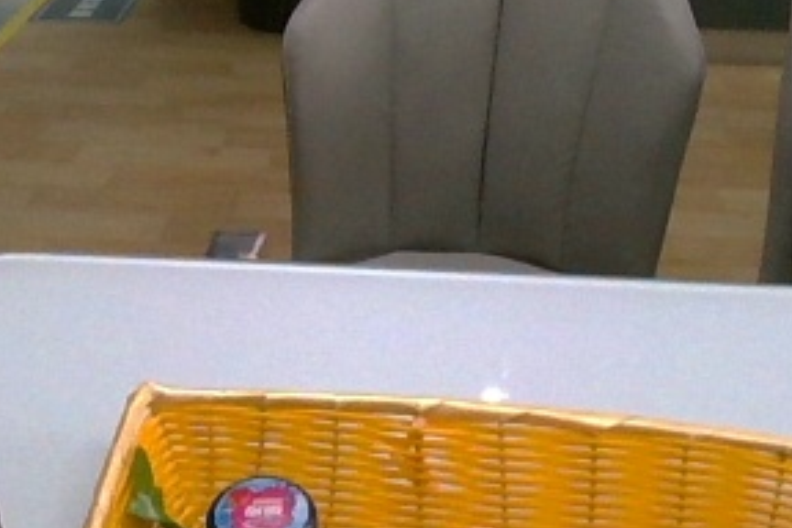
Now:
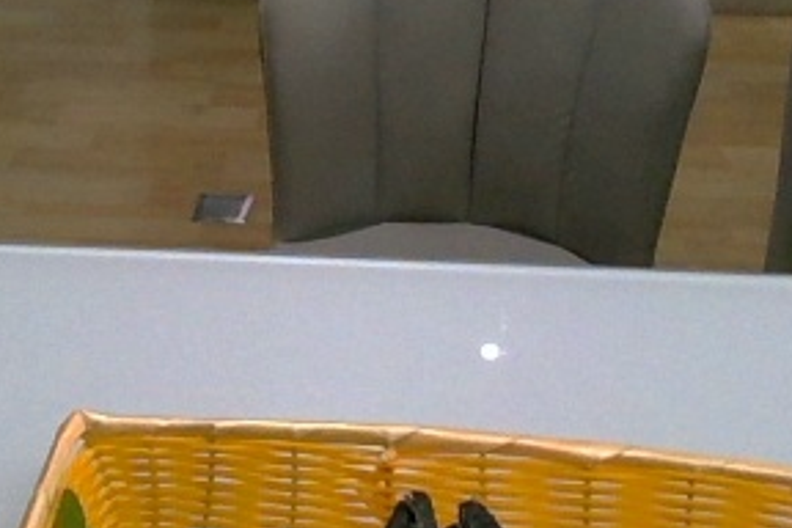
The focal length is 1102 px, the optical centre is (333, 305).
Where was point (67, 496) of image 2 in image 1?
[139, 453]
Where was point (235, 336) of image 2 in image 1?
[271, 336]
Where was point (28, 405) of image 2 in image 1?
[86, 393]
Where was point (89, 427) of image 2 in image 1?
[154, 397]
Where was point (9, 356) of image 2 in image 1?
[66, 351]
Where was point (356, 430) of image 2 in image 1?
[390, 401]
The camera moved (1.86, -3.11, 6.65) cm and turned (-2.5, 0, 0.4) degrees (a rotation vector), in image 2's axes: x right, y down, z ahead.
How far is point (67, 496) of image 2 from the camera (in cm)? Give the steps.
Same point in image 1: (139, 453)
Lens distortion: small
Corrected for the turn = (139, 453) rotated by (2.5, 0, -0.4) degrees = (141, 406)
Disparity in y = 406 - 496 = -90 px
Pixels from centre = 406 - 305 = 101 px
Depth = (focal length * move down - pixels from centre * move ahead) / disparity = (1102 * (-3.11) - 101 * 6.65) / (-90) = (-3427.22 - 671.65) / (-90) = -4098.87 / (-90) = 45.5 cm
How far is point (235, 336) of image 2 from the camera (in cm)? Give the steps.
Same point in image 1: (271, 336)
Lens distortion: small
Corrected for the turn = (271, 336) rotated by (2.5, 0, -0.4) degrees = (271, 288)
Disparity in y = 288 - 336 = -48 px
Pixels from centre = 288 - 305 = -17 px
Depth = (focal length * move down - pixels from centre * move ahead) / disparity = (1102 * (-3.11) - (-17) * 6.65) / (-48) = (-3427.22 - (-113.05)) / (-48) = -3314.17 / (-48) = 69.0 cm
